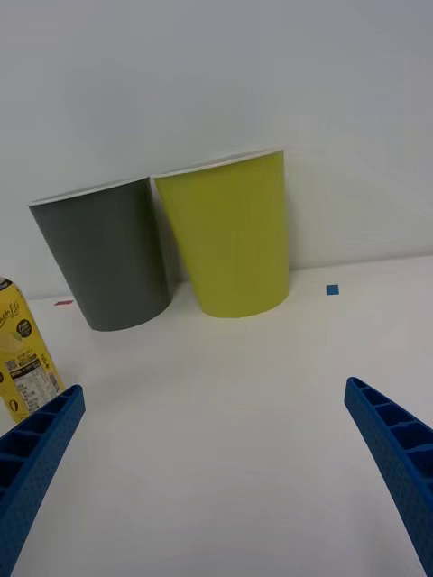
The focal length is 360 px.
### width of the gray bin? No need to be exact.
From the image, the width of the gray bin is estimated at 17 centimeters.

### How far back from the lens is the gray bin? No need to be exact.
In this image, the depth of the gray bin is roughly 54 centimeters.

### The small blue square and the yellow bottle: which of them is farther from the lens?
Out of the small blue square and the yellow bottle, the one further from the camera is the small blue square.

